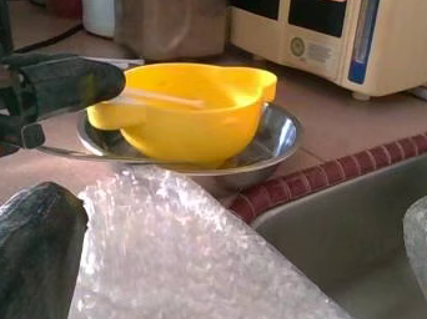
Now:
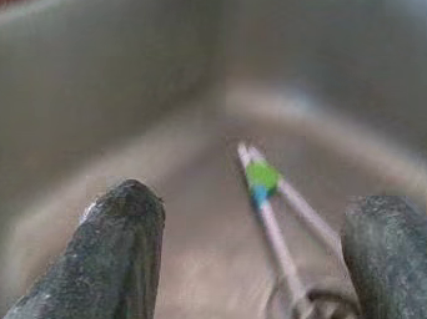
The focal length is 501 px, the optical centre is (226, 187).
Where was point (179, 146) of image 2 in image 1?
[377, 302]
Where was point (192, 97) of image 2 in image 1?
[389, 264]
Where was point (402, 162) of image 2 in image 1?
out of view
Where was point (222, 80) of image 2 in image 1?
hidden
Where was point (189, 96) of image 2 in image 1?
[387, 263]
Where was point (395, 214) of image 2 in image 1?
on the gripper
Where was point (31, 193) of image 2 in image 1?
out of view
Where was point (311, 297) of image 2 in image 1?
out of view
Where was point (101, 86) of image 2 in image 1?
[338, 251]
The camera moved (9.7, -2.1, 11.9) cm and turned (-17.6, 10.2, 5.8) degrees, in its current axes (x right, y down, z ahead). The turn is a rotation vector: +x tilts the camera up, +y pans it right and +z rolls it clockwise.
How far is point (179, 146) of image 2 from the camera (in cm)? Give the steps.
Match in image 1: (377, 302)
Lens distortion: small
Corrected for the turn = (377, 302) rotated by (17.6, -10.2, -5.8) degrees = (284, 134)
Shift in x = 284 - 179 = 105 px
Pixels from centre = 284 - 226 = 58 px
Depth = (focal length · move right - pixels from centre · move ahead) / shift = (501 · 9.7 - 58 · 11.9) / 105 = (4859.7 - 690.2) / 105 = 4169.5 / 105 = 39.7 cm
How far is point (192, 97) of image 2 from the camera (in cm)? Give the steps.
Match in image 1: (389, 264)
Lens distortion: small
Corrected for the turn = (389, 264) rotated by (17.6, -10.2, -5.8) degrees = (294, 97)
Shift in x = 294 - 192 = 102 px
Pixels from centre = 294 - 226 = 68 px
Depth = (focal length · move right - pixels from centre · move ahead) / shift = (501 · 9.7 - 68 · 11.9) / 102 = (4859.7 - 809.2) / 102 = 4050.5 / 102 = 39.7 cm
